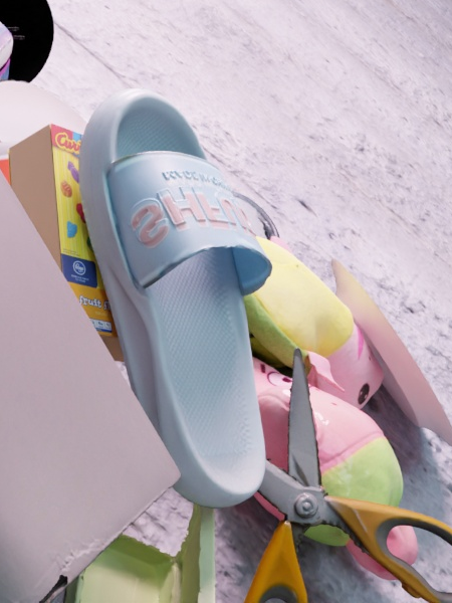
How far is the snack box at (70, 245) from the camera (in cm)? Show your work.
Edges: (70, 129), (113, 358)
Real span ≈ 14.2 cm
Span in the image = √((113 − 70)² + (358 − 129)²) = 233 px
Focal length ≈ 920 px
Distance from the camera = focal length × real span ÷ span in the image = 920 × 14.2 ÷ 233 = 56.1 cm
